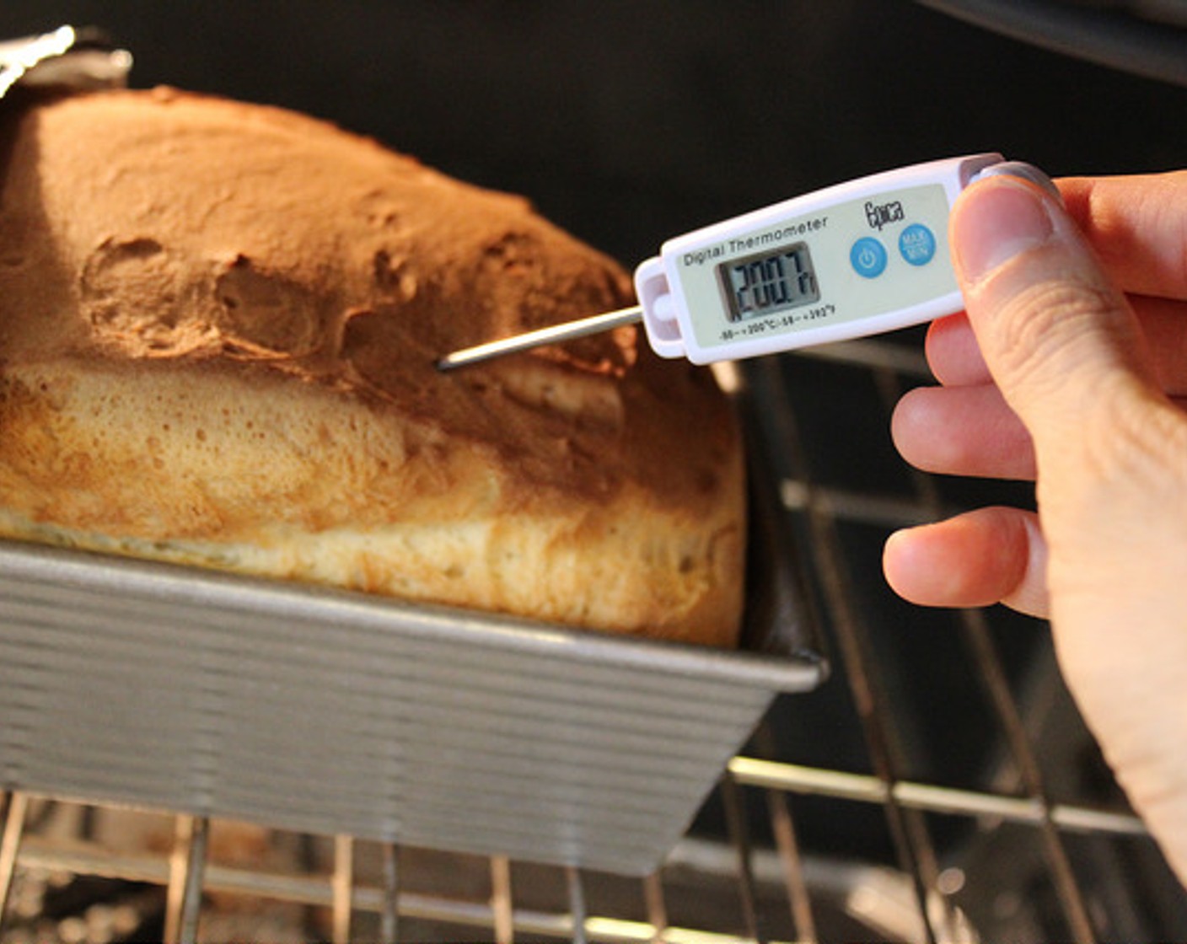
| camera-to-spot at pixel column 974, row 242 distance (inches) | 14.7 |
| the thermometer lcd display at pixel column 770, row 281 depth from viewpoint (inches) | 16.7 |
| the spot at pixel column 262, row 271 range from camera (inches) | 18.5 |
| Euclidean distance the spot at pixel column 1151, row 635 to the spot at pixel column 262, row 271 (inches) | 8.4 |
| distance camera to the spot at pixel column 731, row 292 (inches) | 17.0 |
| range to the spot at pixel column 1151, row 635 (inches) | 13.8 |
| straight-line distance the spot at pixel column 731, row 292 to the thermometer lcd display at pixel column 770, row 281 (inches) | 0.4 |
